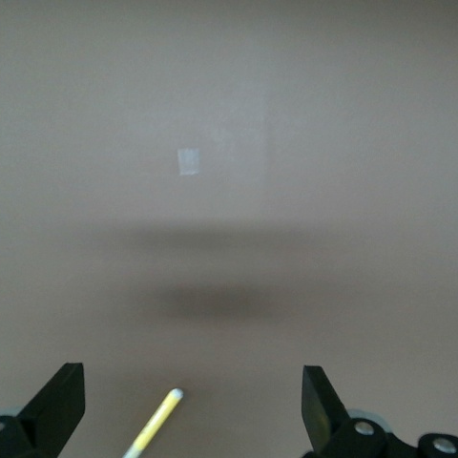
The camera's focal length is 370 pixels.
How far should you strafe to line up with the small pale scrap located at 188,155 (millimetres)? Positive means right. -25
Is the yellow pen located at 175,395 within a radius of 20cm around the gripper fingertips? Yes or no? No.
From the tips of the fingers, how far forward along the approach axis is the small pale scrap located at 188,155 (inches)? 11.3
